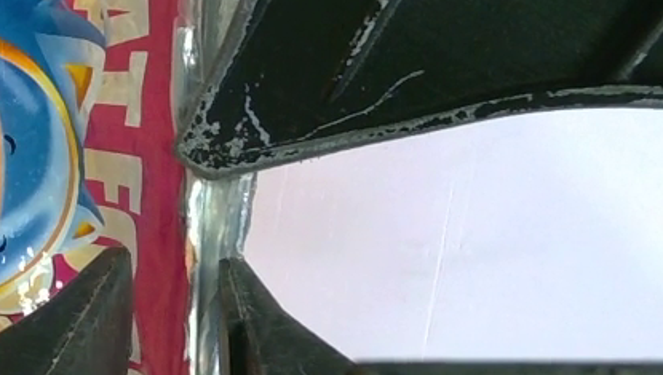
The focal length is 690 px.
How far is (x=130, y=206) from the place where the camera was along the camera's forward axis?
0.169 m

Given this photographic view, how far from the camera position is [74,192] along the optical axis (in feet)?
0.584

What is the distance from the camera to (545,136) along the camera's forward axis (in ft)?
1.809

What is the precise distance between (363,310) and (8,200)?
44.2 cm

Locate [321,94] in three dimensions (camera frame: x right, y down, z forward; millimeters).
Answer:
(-2, -18, 134)

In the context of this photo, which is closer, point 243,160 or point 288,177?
point 243,160

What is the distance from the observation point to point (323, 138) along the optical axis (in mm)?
138

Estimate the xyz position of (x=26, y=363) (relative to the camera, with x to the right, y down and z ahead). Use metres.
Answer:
(-0.038, 0.022, 0.079)

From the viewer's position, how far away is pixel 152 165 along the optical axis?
0.164 meters

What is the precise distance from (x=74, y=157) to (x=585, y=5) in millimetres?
127

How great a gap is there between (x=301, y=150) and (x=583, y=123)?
0.446m

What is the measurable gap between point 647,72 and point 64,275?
0.142 metres

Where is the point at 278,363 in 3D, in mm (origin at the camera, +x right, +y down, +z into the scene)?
(-7, 22, 86)

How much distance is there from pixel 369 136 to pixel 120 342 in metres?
0.063

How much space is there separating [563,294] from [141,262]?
1.429 ft

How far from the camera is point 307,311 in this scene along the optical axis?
24.23 inches

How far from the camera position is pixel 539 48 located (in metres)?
0.119

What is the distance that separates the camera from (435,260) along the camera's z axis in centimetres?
57.6

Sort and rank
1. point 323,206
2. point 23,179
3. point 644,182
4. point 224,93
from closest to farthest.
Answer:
point 224,93 → point 23,179 → point 644,182 → point 323,206

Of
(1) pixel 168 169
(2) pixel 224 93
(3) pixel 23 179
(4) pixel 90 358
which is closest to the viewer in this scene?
(4) pixel 90 358

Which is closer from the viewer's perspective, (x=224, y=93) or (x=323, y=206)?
(x=224, y=93)

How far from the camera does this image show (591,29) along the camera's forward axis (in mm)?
115

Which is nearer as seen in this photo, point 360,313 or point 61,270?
point 61,270
